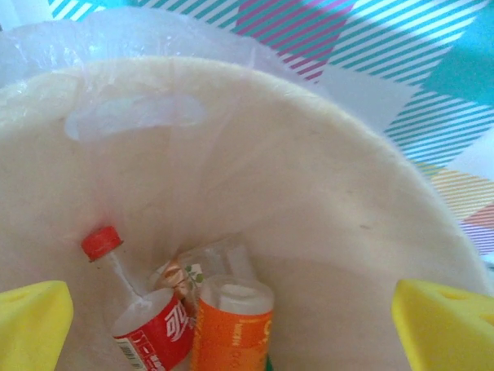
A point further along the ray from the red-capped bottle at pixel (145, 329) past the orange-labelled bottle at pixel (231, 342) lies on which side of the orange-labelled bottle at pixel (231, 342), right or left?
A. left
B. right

B

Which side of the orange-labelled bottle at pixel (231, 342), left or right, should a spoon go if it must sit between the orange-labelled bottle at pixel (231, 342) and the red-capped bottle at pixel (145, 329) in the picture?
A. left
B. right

A

